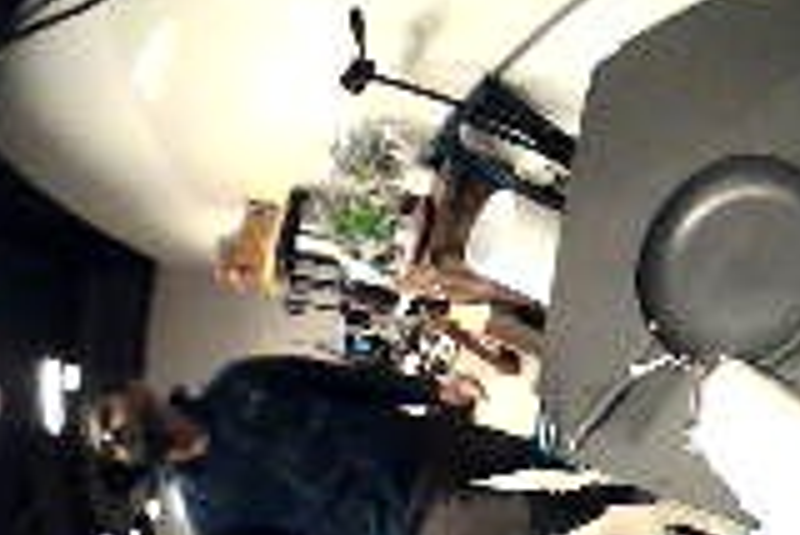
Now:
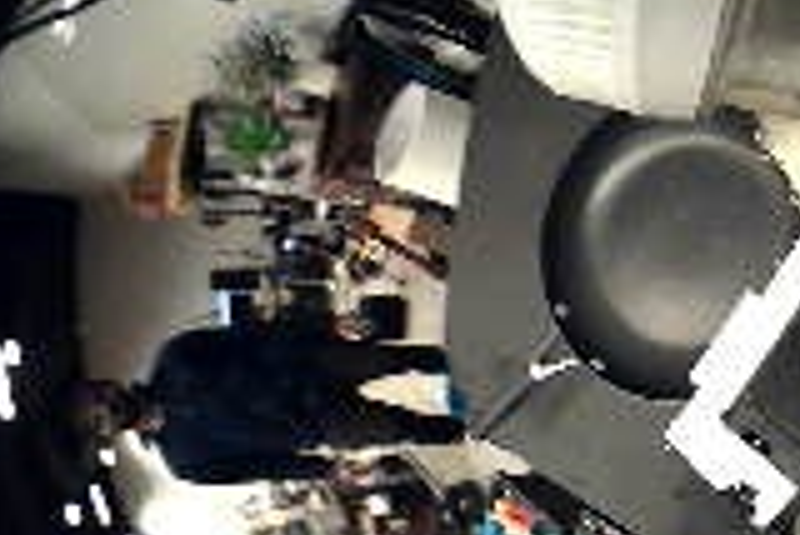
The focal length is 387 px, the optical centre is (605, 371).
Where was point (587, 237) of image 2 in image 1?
[670, 273]
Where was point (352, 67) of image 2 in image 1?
[447, 172]
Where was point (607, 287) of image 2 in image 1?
[688, 307]
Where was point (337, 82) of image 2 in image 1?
[434, 184]
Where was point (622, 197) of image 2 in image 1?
[702, 234]
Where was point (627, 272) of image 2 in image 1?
[703, 293]
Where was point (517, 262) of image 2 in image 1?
[610, 305]
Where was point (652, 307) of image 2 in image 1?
[725, 314]
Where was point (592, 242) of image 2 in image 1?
[674, 277]
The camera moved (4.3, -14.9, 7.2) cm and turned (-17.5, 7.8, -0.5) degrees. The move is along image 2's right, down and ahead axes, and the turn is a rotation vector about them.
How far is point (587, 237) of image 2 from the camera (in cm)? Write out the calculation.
In image 1: (670, 273)
Lens distortion: small
Corrected for the turn = (670, 273) rotated by (17.5, -7.8, 0.5) degrees = (623, 135)
Disparity in y = 135 − 237 = -102 px
Pixels from centre = 135 − 371 = -236 px
Depth = (focal length × move down − pixels from centre × move ahead) / disparity = (387 × (-14.9) − (-236) × 7.2) / (-102) = (-5766.3 − (-1699.2)) / (-102) = -4067.1 / (-102) = 39.9 cm
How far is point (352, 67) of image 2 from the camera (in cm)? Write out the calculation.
In image 1: (447, 172)
Lens distortion: too large to triangulate
Depth ≈ 79.6 cm
